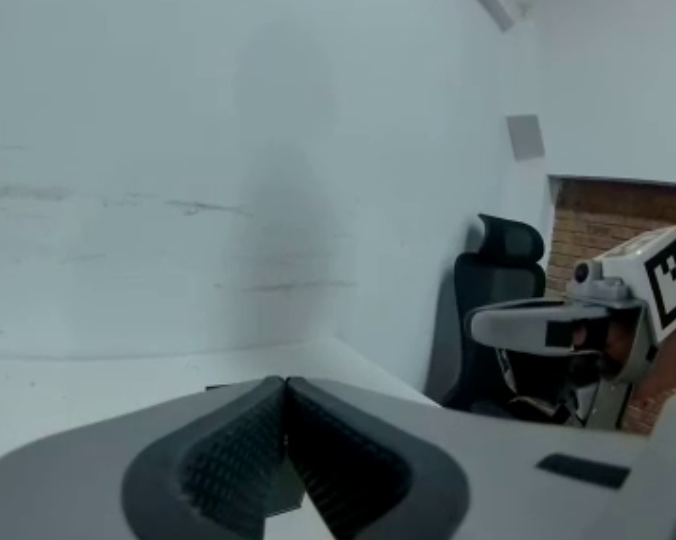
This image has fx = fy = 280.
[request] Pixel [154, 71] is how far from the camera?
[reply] Roughly 0.327 m from the viewpoint.
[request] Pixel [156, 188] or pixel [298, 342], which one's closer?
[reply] Pixel [156, 188] is nearer.
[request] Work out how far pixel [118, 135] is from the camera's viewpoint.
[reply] The depth is 0.321 m.
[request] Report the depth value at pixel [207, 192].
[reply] 0.436 m.
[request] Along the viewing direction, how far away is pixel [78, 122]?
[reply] 0.277 m or so.
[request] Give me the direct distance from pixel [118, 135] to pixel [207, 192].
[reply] Estimated: 0.173 m.
